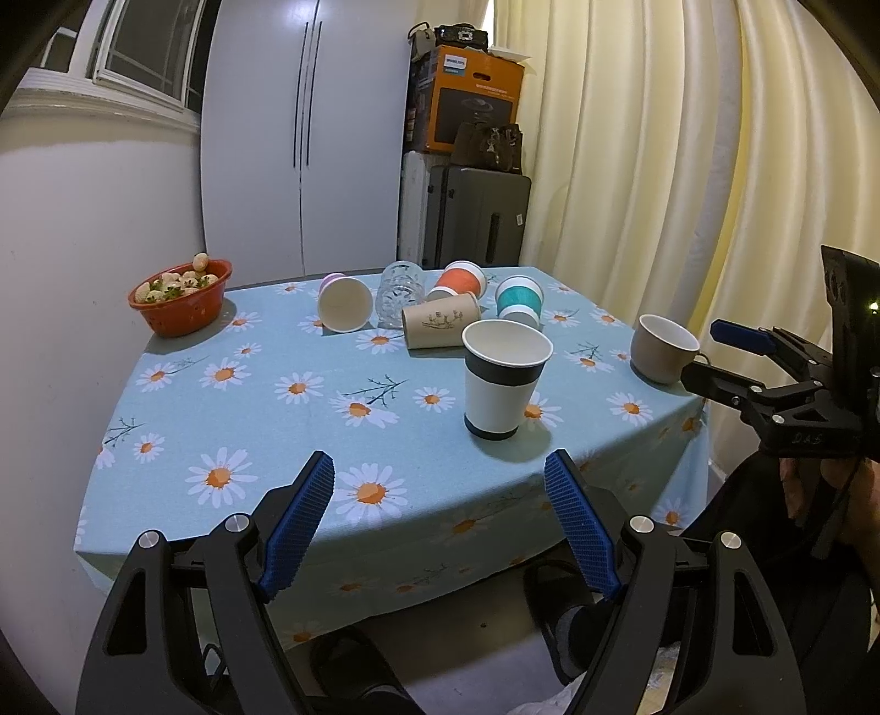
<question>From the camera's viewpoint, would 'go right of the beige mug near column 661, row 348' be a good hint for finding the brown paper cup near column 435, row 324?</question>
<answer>no</answer>
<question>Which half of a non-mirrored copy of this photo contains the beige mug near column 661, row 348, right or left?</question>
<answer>right</answer>
